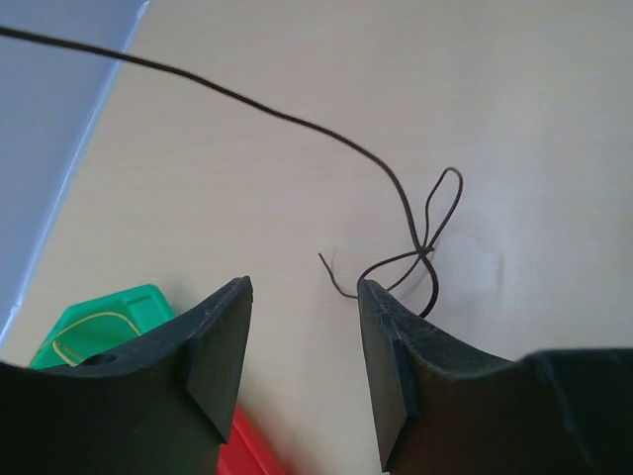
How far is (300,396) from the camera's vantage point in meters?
0.259

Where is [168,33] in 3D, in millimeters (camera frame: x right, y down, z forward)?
(-218, -304, 555)

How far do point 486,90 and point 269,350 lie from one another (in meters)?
0.240

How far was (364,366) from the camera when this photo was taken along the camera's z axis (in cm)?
24.4

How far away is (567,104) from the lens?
236 mm

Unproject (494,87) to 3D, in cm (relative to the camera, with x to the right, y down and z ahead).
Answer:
(12.1, -10.7, 26.5)

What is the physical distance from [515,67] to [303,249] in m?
0.196

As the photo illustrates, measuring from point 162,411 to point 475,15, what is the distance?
13.31 inches

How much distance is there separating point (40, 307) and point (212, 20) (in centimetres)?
42.5

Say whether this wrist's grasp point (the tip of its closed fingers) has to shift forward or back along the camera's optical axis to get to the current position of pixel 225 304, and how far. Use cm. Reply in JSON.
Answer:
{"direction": "back", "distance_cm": 3.7}

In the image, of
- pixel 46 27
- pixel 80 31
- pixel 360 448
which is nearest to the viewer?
pixel 360 448

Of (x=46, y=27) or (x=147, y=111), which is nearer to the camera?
(x=147, y=111)

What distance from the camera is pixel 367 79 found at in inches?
12.88

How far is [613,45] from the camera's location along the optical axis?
23.4cm

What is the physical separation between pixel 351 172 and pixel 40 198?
1.585ft

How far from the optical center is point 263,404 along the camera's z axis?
271 millimetres

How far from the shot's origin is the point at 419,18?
320 millimetres

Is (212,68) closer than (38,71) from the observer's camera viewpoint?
Yes

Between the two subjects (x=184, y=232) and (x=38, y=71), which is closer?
(x=184, y=232)

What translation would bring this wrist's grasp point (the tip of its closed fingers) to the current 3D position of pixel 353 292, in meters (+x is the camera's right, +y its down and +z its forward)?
(0.029, 0.018, 0.117)

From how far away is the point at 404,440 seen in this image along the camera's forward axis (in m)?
0.075

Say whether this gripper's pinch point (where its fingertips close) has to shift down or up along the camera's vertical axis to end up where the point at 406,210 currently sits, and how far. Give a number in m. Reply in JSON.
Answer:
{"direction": "up", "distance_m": 0.039}

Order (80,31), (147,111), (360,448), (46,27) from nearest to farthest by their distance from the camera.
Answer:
(360,448) < (147,111) < (46,27) < (80,31)

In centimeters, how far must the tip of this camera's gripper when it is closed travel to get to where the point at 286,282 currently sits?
14.9

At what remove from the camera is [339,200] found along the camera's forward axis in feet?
0.978

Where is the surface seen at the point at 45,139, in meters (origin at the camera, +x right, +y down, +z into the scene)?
(-0.390, -0.148, 0.544)

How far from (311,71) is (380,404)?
13.21 inches
